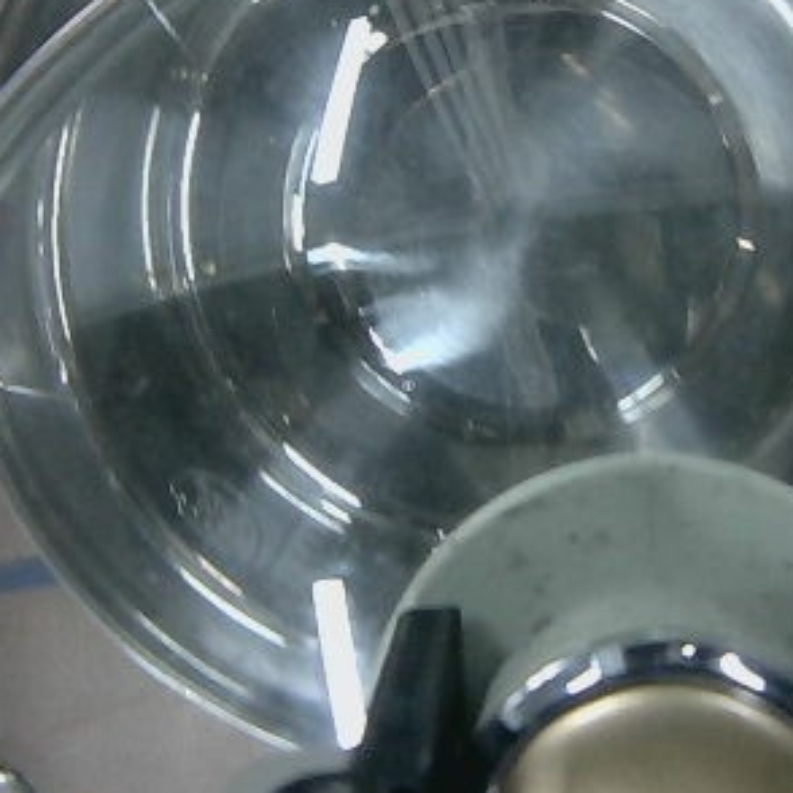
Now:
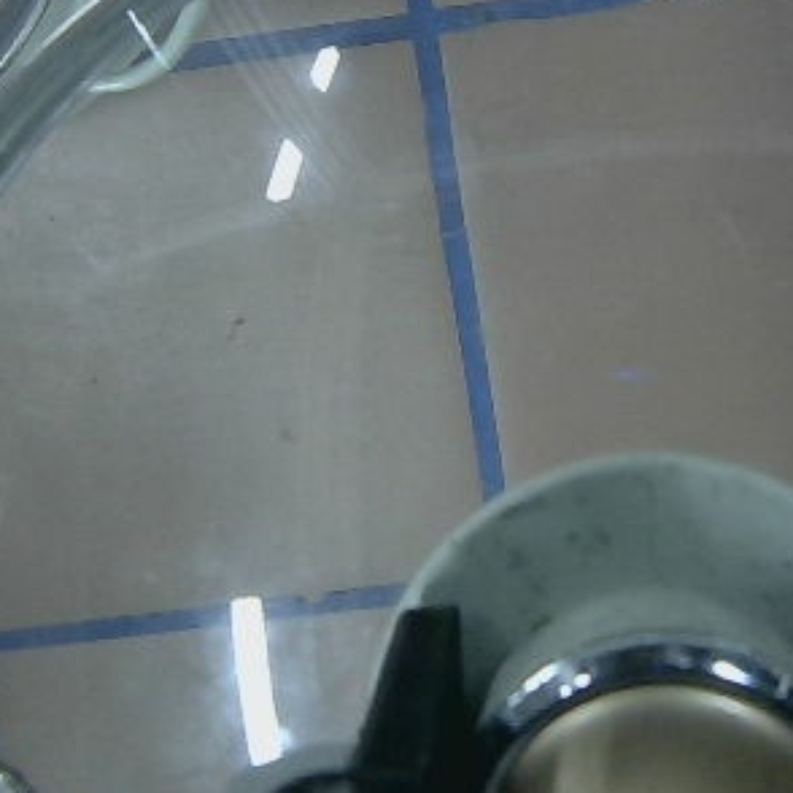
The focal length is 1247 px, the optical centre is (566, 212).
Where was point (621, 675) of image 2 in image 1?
moved
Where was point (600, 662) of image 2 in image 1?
moved
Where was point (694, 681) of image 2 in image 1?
moved
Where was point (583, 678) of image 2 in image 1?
moved
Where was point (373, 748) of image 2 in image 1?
on the gripper
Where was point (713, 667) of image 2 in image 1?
moved
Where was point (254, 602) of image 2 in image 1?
out of view
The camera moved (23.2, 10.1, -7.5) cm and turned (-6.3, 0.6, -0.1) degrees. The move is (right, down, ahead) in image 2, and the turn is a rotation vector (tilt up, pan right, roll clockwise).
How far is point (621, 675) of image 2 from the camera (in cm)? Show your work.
Match in image 1: it moved, so can't triangulate
Depth ≈ 12.4 cm
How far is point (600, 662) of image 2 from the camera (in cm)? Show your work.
Match in image 1: it moved, so can't triangulate
Depth ≈ 12.5 cm
